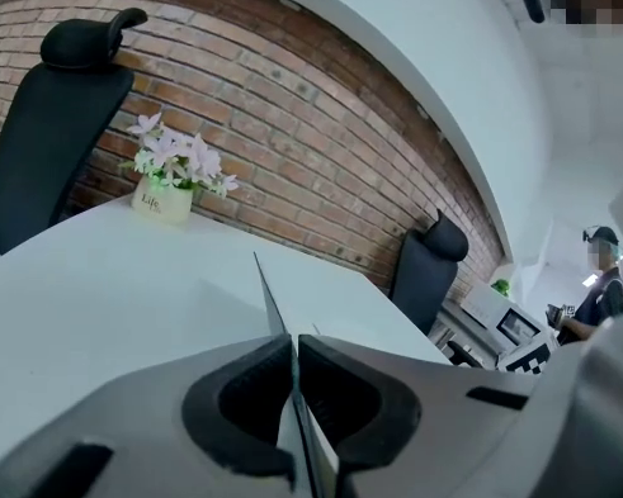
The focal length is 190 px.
> please estimate depth for the surface at (325, 115)
(in cm) Just the number.
51.4
> Determine whether the surface at (269, 167) is positioned at a distance of less than 23 cm from the camera.
No
> Which is the far one, the surface at (229, 93) or the surface at (173, 280)?
surface at (229, 93)
> Compute the depth of the surface at (267, 200) in camera coordinates. (in cm) Just the number.
56.2
> Estimate the true distance between the surface at (173, 280) and the surface at (325, 115). (in cm) Just the number.
58.8
> Which is closer to where the photo was taken from, the surface at (145, 164) or the surface at (249, 247)?
surface at (145, 164)
